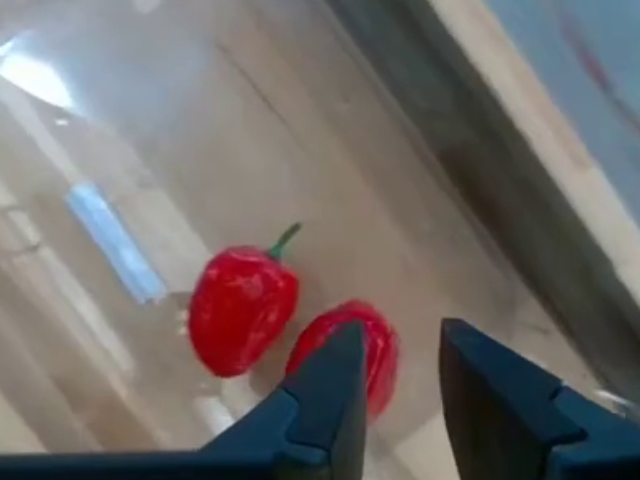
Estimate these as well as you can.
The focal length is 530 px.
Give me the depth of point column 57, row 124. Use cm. It's 17.1 cm away.
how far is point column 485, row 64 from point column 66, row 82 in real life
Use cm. About 13.0 cm, straight-line.
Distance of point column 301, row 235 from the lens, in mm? Somewhere near 171 mm.
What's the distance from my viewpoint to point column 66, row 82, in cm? It's about 17.1 cm away.
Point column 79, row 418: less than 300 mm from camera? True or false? True
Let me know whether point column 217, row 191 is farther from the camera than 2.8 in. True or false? True
